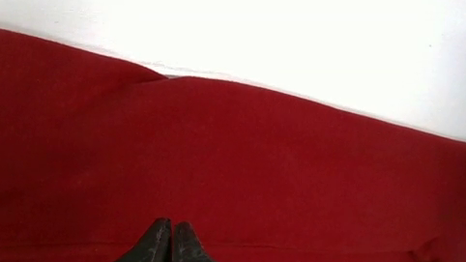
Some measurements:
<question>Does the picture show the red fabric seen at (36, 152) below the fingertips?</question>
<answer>no</answer>
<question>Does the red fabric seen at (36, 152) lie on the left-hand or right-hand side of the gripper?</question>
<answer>left</answer>
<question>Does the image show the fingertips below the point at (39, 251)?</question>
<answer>no</answer>
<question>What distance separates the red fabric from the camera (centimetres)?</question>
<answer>15.5</answer>
